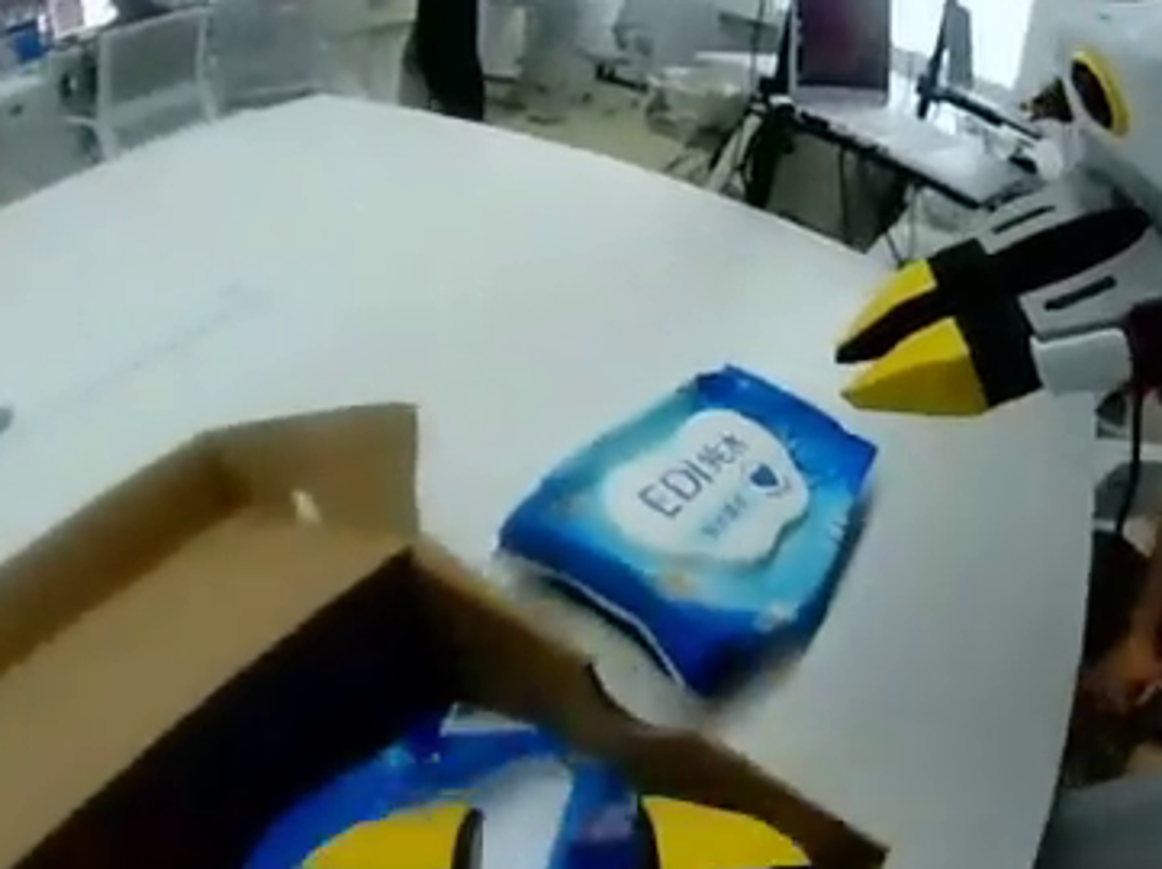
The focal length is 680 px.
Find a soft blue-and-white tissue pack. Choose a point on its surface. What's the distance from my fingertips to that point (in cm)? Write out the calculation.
Where the fingertips would meet: at (546, 769), depth ≈ 12.4 cm
Soft blue-and-white tissue pack: at (703, 526), depth ≈ 27.7 cm
Forward = object depth - fingertip depth = 27.7 - 12.4 = 15.3 cm
Right of the fingertips ≈ 6.2 cm
Down from the fingertips ≈ -4.3 cm
Distance = √(forward² + right² + down²) = √(15.3² + 6.2² + (-4.3)²) = 17.1 cm
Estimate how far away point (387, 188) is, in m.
0.616
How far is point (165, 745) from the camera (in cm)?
14.0
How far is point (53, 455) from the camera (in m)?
0.320
